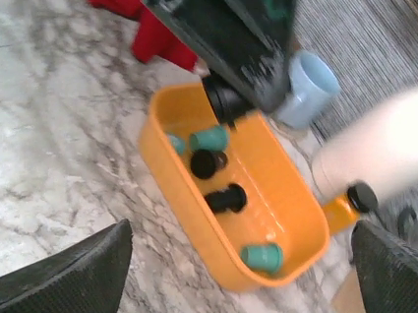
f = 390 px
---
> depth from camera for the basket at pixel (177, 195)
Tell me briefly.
It's roughly 15.7 inches from the lens.
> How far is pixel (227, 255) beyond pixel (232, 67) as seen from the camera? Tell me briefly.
That's about 6.7 inches.
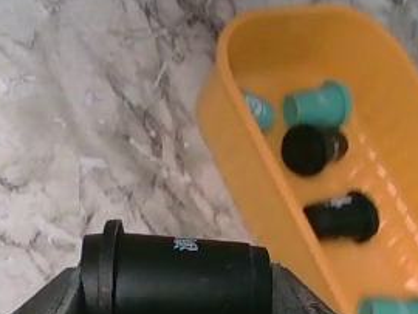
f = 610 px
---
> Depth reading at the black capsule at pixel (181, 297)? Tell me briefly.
I'd say 5.1 inches.
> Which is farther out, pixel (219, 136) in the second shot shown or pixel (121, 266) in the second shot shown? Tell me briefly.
It would be pixel (219, 136) in the second shot shown.
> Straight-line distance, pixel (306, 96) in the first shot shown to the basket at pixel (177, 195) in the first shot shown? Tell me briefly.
Just about 10.8 inches.
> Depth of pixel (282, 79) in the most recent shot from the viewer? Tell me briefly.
Looks like 18.3 inches.
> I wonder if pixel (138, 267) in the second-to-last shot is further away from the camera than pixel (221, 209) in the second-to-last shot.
nope
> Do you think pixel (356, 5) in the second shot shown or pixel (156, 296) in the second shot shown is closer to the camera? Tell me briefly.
The nearer one is pixel (156, 296) in the second shot shown.
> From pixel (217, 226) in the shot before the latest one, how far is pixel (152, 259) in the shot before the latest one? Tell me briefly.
Somewhere around 3.0 inches.
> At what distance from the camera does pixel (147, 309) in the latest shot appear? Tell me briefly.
5.1 inches, roughly.
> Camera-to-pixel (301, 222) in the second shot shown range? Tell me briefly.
Roughly 12.9 inches.
